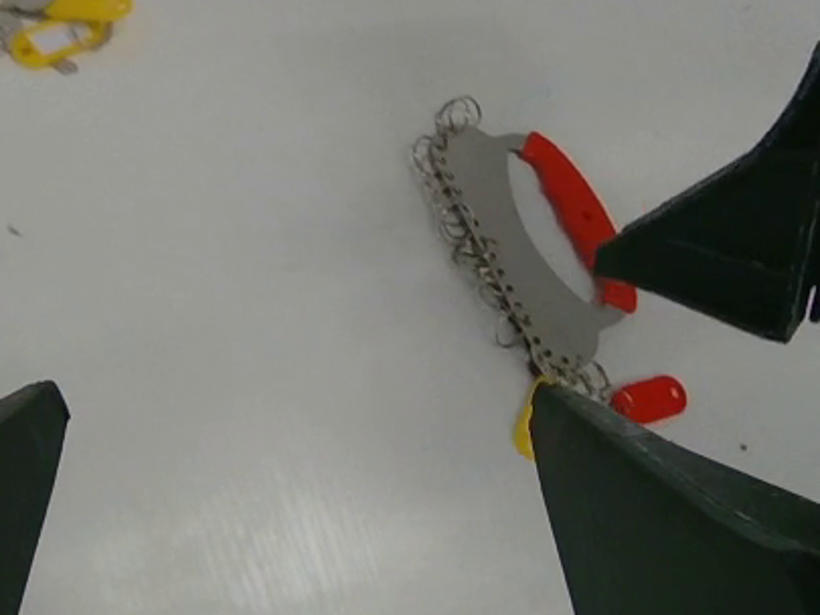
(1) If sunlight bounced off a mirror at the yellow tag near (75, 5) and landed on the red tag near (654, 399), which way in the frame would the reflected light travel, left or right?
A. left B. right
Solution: B. right
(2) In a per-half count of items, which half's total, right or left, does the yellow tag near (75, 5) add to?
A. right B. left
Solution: B. left
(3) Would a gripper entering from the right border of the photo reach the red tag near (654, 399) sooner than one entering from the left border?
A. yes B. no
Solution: A. yes
